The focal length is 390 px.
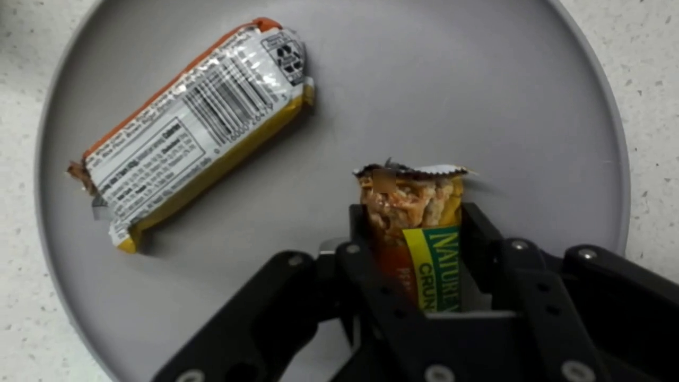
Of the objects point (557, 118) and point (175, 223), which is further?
point (175, 223)

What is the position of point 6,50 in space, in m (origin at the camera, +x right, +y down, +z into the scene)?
(-0.166, -0.067, 0.191)

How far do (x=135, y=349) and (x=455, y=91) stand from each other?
0.208 m

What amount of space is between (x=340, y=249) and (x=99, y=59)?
145 mm

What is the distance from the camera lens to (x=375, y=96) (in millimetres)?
178

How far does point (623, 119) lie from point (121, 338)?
267 millimetres

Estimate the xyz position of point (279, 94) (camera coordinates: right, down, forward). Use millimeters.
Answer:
(-26, -37, 155)

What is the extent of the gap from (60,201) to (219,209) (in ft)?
0.264

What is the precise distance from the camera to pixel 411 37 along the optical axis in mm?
172

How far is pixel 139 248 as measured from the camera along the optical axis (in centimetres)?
19.7

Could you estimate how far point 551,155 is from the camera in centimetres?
17.2

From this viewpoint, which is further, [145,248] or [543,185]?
[145,248]

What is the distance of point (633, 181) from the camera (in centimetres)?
17.6

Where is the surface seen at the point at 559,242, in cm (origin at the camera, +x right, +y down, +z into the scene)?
(9.9, 2.6, 17.7)

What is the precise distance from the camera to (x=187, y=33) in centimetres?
17.8

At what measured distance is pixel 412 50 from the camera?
0.173m

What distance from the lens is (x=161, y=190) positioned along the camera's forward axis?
0.541 feet

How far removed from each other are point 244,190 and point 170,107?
5.1cm

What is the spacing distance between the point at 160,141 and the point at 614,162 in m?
0.191

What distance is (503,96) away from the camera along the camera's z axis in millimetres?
172

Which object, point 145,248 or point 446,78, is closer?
point 446,78
